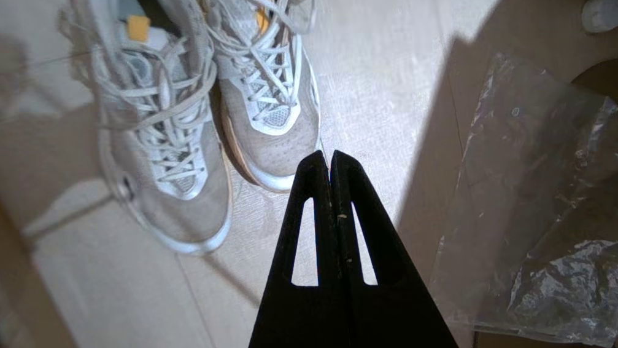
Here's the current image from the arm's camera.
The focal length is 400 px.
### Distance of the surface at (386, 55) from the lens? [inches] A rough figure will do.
The camera is 20 inches from the surface at (386, 55).

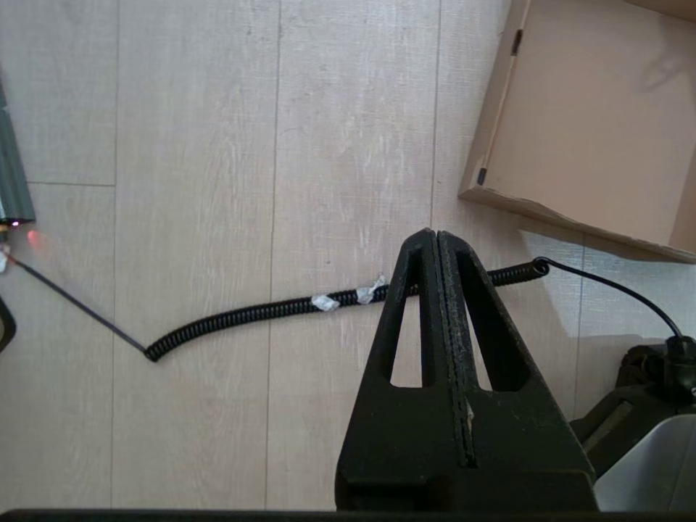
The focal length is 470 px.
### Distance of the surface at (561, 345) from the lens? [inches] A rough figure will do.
The camera is 24 inches from the surface at (561, 345).

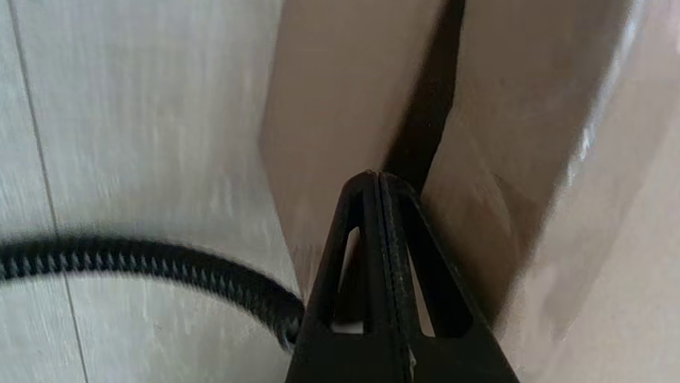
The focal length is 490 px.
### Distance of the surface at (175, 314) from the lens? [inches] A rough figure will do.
The camera is 14 inches from the surface at (175, 314).

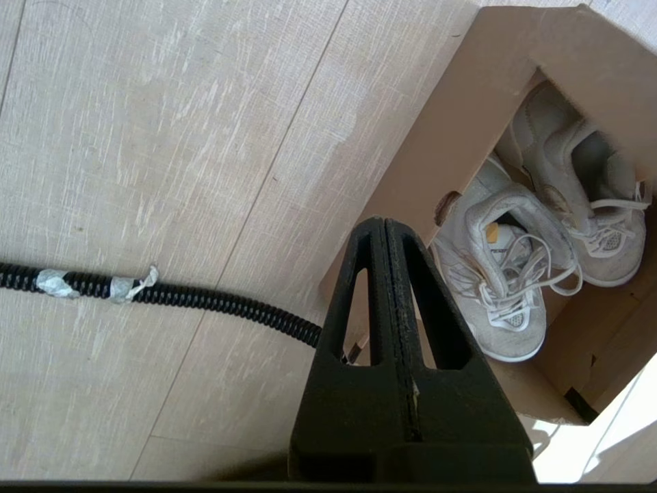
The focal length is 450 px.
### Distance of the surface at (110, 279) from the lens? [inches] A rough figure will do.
The camera is 17 inches from the surface at (110, 279).

